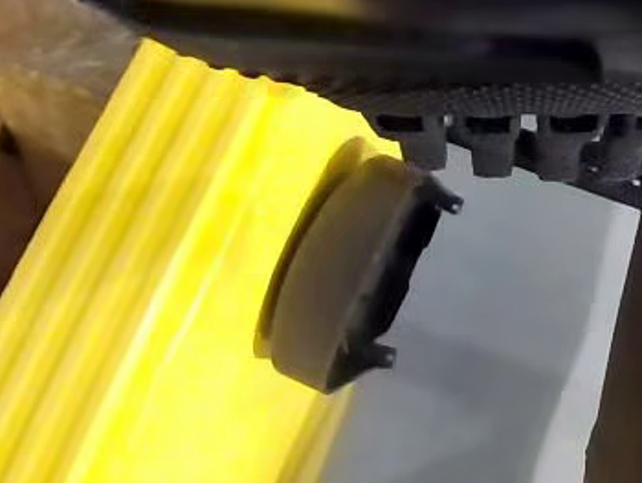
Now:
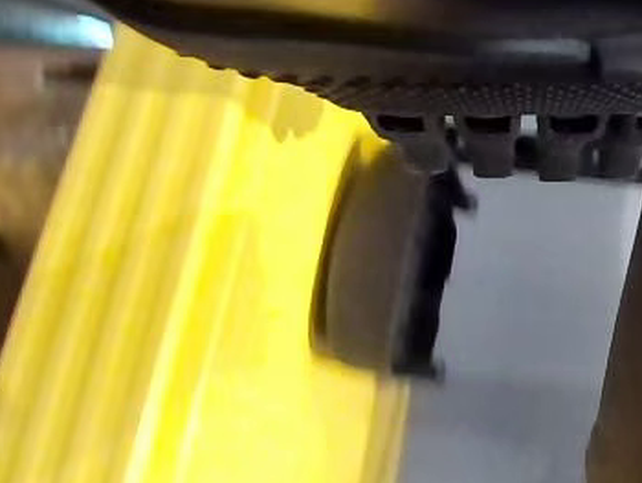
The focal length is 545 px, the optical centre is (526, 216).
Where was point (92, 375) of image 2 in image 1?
[87, 329]
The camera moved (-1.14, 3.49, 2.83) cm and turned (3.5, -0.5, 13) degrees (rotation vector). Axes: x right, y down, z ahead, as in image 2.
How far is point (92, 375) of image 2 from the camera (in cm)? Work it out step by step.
Same point in image 1: (87, 329)
Lens distortion: small
Without the rotation = (87, 329) rotated by (-3.5, 0.5, -13) degrees = (127, 460)
Parallax in y = 460 - 375 = 85 px
Pixels from centre = 460 - 216 = 244 px
Depth = (focal length · move down - pixels from centre · move ahead) / parallax = (545 · 3.49 - 244 · 2.83) / 85 = (1902.05 - 690.52) / 85 = 1211.53 / 85 = 14.3 cm
